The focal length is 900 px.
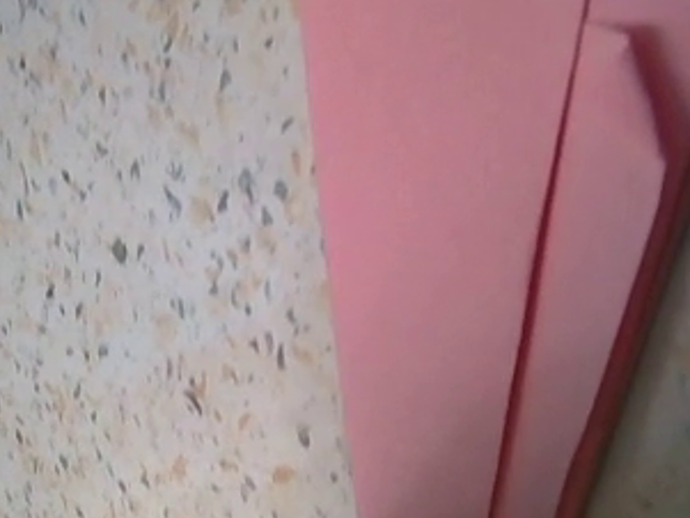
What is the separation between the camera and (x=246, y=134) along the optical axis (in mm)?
102

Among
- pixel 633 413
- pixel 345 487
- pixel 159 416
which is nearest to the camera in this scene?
pixel 633 413

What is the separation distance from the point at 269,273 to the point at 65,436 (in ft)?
0.20

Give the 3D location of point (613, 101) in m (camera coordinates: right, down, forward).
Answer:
(0.020, -0.011, 0.067)

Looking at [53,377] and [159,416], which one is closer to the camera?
[159,416]

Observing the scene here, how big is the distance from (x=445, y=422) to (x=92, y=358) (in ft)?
0.23

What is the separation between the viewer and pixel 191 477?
0.12 m

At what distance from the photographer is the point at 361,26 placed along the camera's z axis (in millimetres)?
85

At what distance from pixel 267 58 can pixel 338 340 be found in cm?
3.2

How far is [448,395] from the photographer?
0.264 ft

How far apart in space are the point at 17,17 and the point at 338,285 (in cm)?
8.1

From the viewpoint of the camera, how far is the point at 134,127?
11.8 cm

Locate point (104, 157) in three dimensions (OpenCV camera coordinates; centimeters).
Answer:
(-3.3, -1.4, 12.4)

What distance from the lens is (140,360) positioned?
123 millimetres

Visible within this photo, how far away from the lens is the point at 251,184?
102 mm

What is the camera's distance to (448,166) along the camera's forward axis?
0.257 ft

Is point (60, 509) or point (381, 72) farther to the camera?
point (60, 509)

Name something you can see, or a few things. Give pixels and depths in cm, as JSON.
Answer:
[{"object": "pink-red paper sheet", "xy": [457, 113], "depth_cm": 7.7}]
